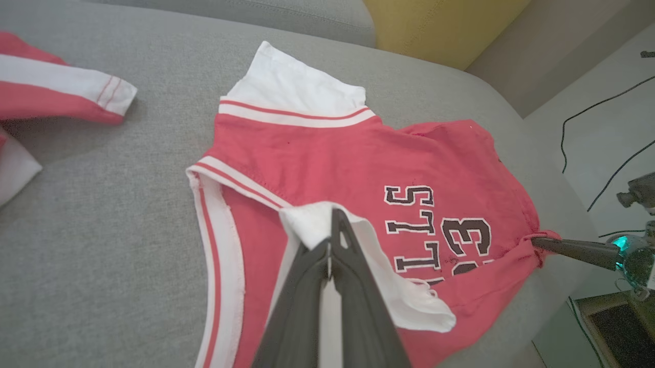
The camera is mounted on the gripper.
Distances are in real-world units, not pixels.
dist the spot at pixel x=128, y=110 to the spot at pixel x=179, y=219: 100 mm
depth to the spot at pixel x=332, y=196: 212 mm
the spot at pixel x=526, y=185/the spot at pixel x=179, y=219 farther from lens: The spot at pixel x=526, y=185
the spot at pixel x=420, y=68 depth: 459 mm
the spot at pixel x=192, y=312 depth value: 148 mm
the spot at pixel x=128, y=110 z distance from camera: 187 mm
